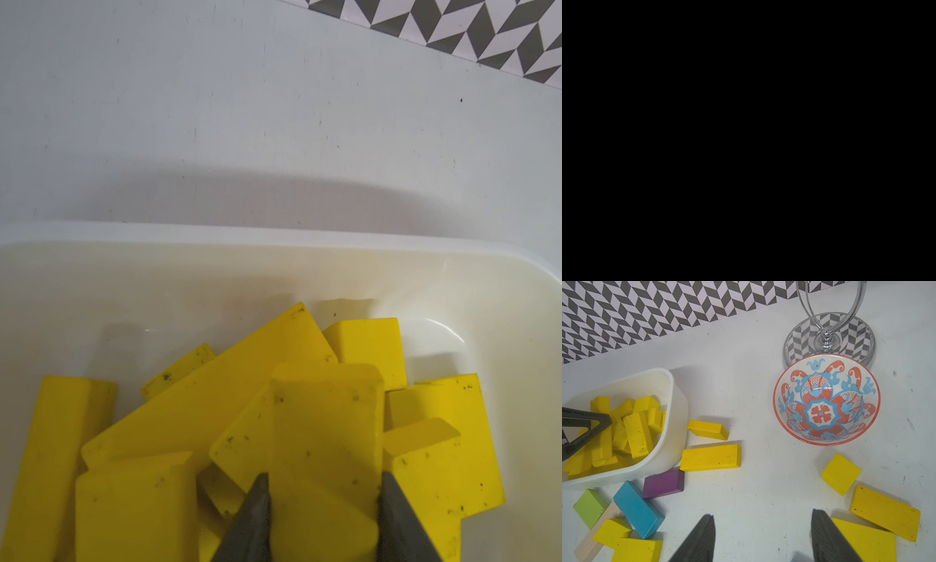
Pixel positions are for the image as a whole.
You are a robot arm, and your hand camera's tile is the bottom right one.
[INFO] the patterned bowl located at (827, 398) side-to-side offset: Right by 4.2 inches.
